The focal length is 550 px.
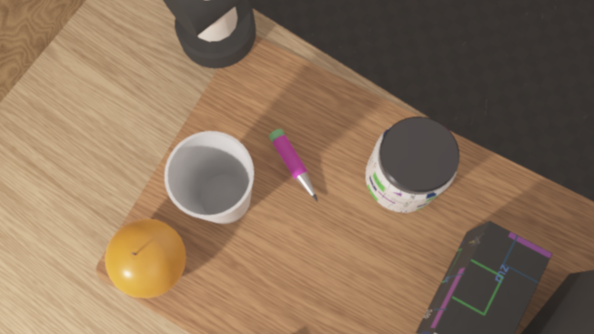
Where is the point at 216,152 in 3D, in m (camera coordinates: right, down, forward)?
(-0.085, -0.015, 0.577)

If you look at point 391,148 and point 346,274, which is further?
point 346,274

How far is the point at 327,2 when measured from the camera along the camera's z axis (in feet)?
5.306

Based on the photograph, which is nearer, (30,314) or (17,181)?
(30,314)

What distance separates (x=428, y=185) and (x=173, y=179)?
24.8 cm

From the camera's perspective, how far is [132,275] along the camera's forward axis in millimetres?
538

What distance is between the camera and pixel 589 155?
1495 mm

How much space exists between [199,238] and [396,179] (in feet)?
0.761

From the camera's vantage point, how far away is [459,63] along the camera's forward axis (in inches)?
61.61

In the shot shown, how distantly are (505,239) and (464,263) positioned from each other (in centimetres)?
4.4

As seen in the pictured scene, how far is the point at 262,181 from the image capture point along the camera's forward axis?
638 mm

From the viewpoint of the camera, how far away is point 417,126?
552mm

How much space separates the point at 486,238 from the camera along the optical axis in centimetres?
54.1

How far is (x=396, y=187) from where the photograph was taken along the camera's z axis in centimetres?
54.6

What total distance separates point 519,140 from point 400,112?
3.179 ft

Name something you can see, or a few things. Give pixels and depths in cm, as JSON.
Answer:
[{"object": "jar", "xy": [412, 164], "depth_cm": 54.2}, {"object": "cup", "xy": [210, 177], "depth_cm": 63.0}, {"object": "marker", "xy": [292, 160], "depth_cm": 62.6}]

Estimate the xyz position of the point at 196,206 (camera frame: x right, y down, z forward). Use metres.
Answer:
(-0.110, 0.043, 0.600)

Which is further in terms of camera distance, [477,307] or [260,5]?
[260,5]
